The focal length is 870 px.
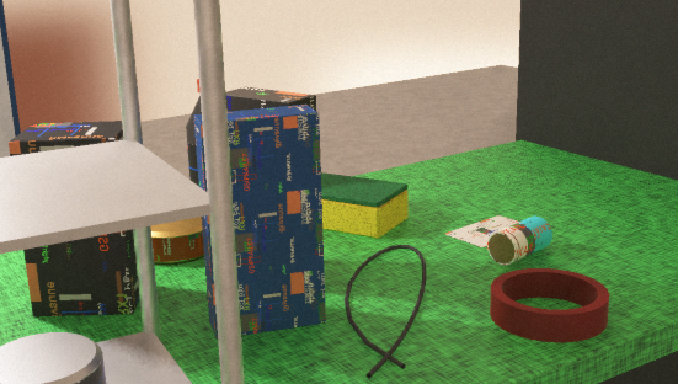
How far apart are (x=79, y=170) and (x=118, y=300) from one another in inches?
8.02

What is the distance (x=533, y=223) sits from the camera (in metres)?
0.863

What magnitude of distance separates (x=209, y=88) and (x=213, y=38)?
2.7 cm

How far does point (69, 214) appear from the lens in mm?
491

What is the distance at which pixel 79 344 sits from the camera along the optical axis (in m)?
0.614

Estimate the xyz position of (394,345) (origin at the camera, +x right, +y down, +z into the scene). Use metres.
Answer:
(0.043, 0.120, 0.686)

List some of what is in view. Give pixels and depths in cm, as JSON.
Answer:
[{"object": "can", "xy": [42, 382], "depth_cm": 56.3}, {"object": "sponge", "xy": [362, 204], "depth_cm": 91.8}]

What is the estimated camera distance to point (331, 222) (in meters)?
0.944

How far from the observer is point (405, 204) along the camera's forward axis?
96.8 centimetres

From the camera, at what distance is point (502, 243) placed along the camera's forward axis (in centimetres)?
84.0

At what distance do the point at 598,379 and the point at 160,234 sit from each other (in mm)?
422

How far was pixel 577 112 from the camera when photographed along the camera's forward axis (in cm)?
120.3

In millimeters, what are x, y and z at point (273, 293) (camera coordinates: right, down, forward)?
(-53, 83, 711)

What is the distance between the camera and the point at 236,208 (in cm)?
68.1
